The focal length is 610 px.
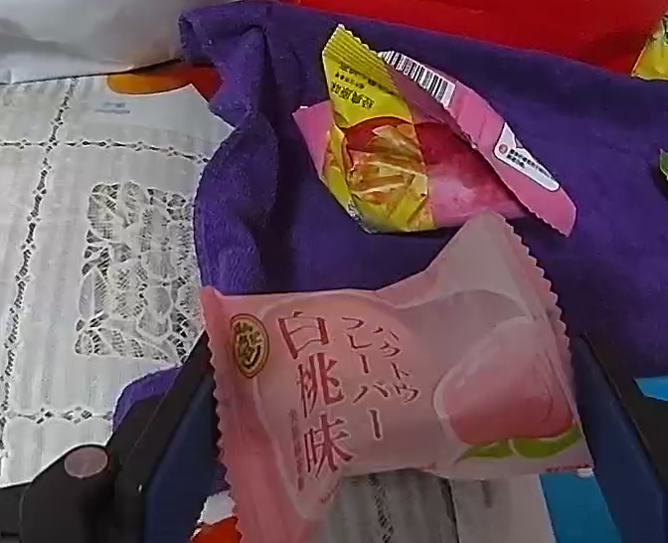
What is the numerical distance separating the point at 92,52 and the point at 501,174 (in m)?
0.196

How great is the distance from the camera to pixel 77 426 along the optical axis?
0.182 m

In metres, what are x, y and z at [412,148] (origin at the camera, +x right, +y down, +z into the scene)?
(0.028, -0.044, 0.217)

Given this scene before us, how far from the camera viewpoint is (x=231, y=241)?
7.64 inches

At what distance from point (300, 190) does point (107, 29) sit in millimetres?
116

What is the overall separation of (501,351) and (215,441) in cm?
4.9

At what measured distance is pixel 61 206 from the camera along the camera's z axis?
9.02 inches

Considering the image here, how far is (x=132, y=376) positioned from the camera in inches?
7.75

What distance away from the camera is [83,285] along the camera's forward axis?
0.212 metres

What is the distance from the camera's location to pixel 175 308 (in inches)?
8.50

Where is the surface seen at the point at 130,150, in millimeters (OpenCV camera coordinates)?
(-89, -50, 253)

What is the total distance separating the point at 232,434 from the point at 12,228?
0.169m

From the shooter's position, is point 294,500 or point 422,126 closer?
point 294,500

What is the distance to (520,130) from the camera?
317 mm

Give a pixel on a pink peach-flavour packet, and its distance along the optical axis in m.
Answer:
[394, 391], 0.099 m

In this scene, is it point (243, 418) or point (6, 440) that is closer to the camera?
point (243, 418)

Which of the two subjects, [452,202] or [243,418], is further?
[452,202]

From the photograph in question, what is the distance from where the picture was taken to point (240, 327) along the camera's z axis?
0.106m
